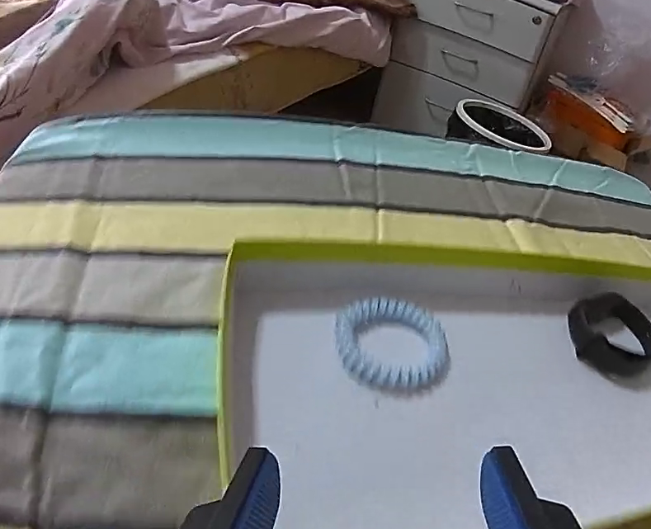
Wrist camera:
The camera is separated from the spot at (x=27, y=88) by 51.3 cm.
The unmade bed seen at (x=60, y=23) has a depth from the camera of 55.5 cm.
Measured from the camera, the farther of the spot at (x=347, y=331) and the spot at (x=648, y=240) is the spot at (x=648, y=240).
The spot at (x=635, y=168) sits 148.5 cm from the camera.
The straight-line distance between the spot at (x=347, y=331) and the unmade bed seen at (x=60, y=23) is 60.5 cm.
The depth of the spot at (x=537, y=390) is 23.3 cm.
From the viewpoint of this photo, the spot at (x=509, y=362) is 24.5 cm away.
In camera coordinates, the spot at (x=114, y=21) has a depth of 61.2 cm.
